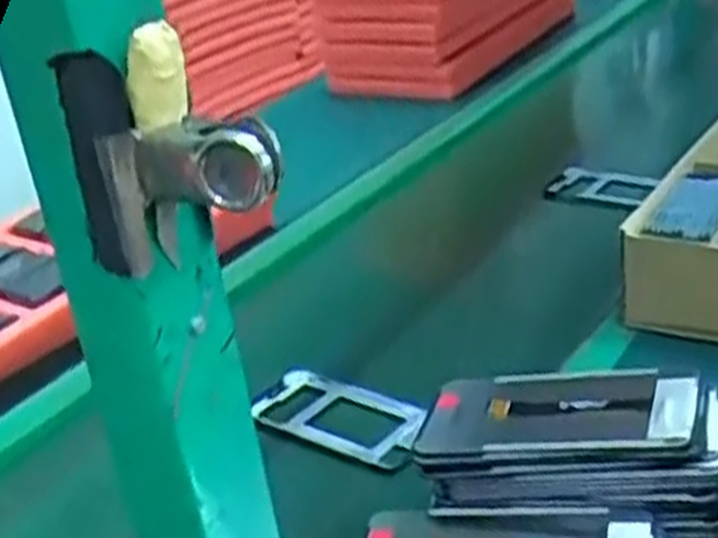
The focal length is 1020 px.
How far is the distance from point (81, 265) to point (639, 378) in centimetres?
35.2

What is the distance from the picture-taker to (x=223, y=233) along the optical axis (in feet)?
3.95

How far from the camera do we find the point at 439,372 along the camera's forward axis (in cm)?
184.3

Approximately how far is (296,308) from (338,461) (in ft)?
3.94

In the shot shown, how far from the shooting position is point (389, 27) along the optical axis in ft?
4.74

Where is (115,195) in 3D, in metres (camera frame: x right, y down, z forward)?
(-0.079, -0.024, 0.332)

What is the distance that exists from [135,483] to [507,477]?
0.23 metres

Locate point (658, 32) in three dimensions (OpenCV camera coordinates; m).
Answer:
(0.672, -0.532, 2.263)

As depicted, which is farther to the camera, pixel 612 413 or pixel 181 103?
pixel 612 413

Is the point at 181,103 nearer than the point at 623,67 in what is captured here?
Yes

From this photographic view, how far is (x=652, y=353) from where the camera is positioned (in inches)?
31.94

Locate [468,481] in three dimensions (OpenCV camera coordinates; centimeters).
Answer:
(6.2, 12.0, 57.2)

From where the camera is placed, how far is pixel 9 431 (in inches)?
29.99

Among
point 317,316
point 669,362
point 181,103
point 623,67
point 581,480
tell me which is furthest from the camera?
point 623,67

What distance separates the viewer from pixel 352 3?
4.797 feet

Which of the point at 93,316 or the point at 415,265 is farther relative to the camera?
the point at 415,265

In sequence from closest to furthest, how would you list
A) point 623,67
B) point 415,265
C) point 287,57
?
point 415,265
point 623,67
point 287,57

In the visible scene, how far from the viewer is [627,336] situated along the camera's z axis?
2.673 ft

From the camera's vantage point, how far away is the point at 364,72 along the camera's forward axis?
1.52m

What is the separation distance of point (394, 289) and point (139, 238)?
139.1cm

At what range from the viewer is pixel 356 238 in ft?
5.55

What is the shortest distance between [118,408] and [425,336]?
140.8cm

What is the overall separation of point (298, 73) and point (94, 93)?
7.936 ft
